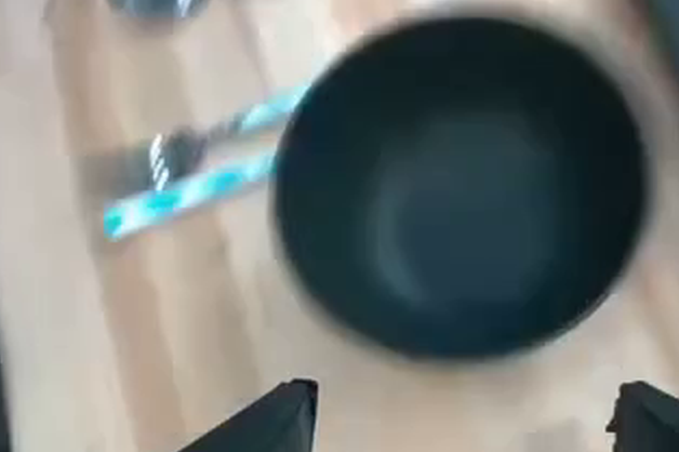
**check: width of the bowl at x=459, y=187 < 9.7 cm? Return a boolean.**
false

